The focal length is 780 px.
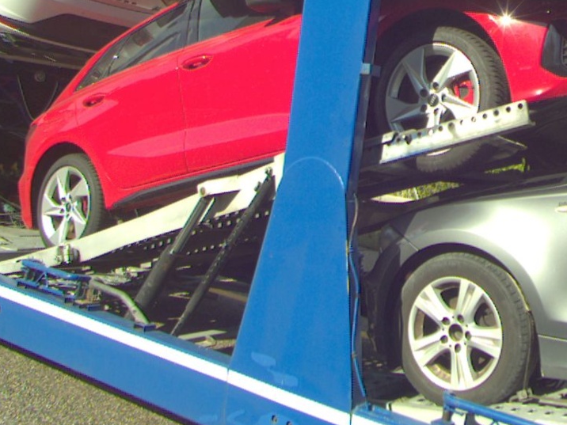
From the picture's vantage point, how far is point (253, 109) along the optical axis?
403 cm

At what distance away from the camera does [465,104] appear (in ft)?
10.4

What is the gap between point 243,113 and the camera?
407 centimetres

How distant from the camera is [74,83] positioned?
670 cm

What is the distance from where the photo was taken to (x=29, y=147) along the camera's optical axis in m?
7.69

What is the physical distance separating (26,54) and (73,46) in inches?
16.5

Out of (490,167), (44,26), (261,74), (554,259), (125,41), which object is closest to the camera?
(554,259)

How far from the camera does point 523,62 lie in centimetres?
299

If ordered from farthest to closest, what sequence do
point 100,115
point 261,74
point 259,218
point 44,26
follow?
1. point 44,26
2. point 100,115
3. point 261,74
4. point 259,218

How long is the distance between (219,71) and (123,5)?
2.02 meters

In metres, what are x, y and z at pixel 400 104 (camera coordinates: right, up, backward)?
(0.44, 0.39, -2.91)

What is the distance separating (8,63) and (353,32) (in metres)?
3.94

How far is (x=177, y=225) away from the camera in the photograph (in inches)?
194

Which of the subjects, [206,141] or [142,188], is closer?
[206,141]

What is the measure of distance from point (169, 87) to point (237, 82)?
54 cm

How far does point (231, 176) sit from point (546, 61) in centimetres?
179

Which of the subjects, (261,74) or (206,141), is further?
(206,141)

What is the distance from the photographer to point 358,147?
9.92 feet

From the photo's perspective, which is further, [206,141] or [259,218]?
[206,141]

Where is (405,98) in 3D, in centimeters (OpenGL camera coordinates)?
(47, 42, -294)

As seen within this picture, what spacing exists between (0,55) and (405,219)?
383cm

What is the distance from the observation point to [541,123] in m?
2.69

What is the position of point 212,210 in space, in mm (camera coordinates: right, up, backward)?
(-319, 14, -3868)
